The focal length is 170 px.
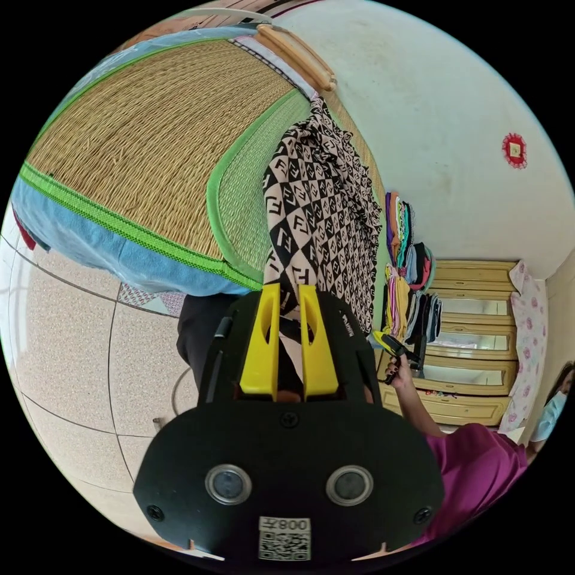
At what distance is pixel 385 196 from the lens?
3.549 feet

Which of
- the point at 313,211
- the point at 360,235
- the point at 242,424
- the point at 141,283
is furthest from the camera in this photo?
the point at 360,235

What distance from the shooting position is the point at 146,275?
0.160 m

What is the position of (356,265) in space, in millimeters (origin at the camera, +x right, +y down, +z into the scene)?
(215, -85, 510)

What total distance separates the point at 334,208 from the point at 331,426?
17.53 inches

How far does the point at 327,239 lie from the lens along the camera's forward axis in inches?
14.05

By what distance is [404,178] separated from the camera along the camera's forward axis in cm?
91.2

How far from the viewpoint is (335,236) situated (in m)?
0.390

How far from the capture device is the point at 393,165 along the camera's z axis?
84.6cm

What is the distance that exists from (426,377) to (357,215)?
87.71 inches

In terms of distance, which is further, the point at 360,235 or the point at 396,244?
the point at 396,244

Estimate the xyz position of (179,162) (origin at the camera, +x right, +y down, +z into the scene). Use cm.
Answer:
(-13.4, -15.6, 13.9)

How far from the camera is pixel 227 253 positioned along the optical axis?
0.192m

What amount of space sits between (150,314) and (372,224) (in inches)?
39.87

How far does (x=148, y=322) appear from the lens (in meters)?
0.562

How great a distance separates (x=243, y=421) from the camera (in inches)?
1.78

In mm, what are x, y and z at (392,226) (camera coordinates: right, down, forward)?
(733, -466, 1012)

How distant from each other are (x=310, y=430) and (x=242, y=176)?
10.97 inches

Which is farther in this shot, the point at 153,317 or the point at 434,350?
the point at 434,350

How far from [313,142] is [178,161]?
13.07 inches

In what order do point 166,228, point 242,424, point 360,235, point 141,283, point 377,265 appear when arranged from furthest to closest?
point 377,265 → point 360,235 → point 141,283 → point 166,228 → point 242,424

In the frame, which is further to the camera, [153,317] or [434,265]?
[434,265]

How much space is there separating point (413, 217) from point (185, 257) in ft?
4.668
